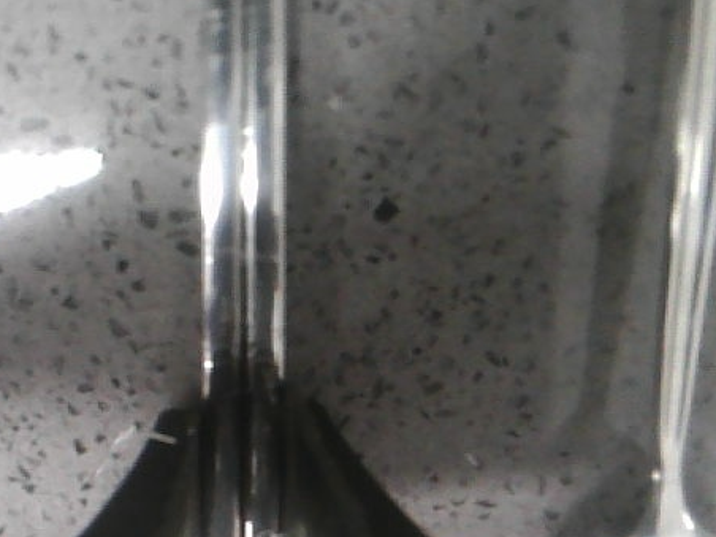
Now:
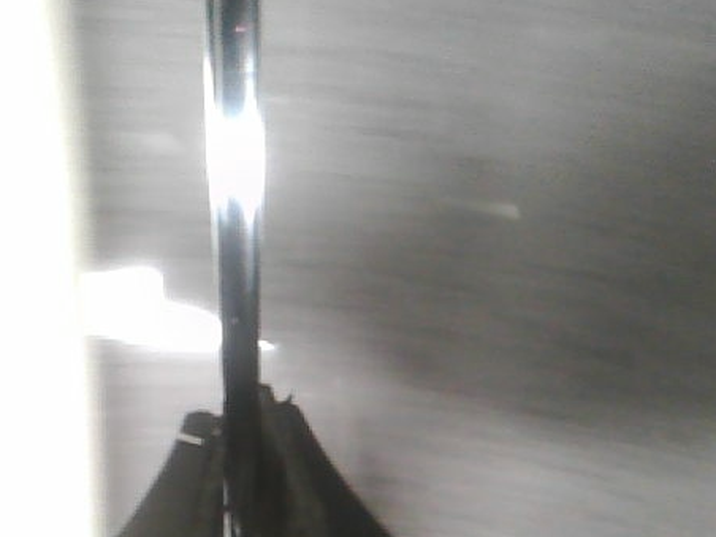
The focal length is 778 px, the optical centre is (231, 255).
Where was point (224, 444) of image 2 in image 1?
on the gripper
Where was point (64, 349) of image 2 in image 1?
out of view
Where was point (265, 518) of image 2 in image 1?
on the gripper
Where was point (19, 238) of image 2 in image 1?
out of view
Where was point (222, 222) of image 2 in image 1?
moved
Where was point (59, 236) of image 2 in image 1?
out of view
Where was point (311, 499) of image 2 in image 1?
on the gripper
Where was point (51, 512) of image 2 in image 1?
out of view
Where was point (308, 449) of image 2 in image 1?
on the gripper
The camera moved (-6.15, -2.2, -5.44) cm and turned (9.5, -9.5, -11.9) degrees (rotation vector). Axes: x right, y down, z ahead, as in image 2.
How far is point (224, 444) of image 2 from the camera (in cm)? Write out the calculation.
Match in image 1: it moves with the camera, so can't triangulate
Estimated depth ≈ 10.0 cm
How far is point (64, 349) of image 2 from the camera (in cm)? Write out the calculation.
Match in image 1: out of view, so can't triangulate
Estimated depth ≈ 18.0 cm
